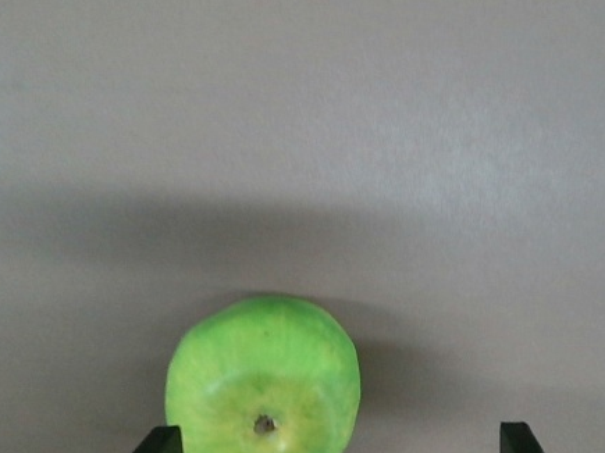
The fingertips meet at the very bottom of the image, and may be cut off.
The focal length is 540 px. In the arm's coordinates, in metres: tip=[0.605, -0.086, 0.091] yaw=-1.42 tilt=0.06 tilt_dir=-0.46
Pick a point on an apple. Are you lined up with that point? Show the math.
Apple: pixel (264, 385)
Spot straight below the gripper: (344, 384)
Error right in the picture ≈ -0.029 m
Error up in the picture ≈ 0.004 m
Picture right, in the arm's axes = (cos(yaw), sin(yaw)) = (cos(-1.42), sin(-1.42)) = (0.150, -0.989)
Picture up, in the arm's axes = (-sin(yaw), cos(yaw)) = (0.989, 0.150)
Move = error right × picture right + error up × picture up = -0.029 × (0.150, -0.989) + 0.004 × (0.989, 0.150) = (0.000, 0.029) m
Target = tip + move = (0.605, -0.086) + (0.000, 0.029) = (0.605, -0.057) m
Length of the move = √(0.000² + 0.029²) = 0.029 m
Lined up (within 0.02 m)? 0.029 ≥ 0.02, so no
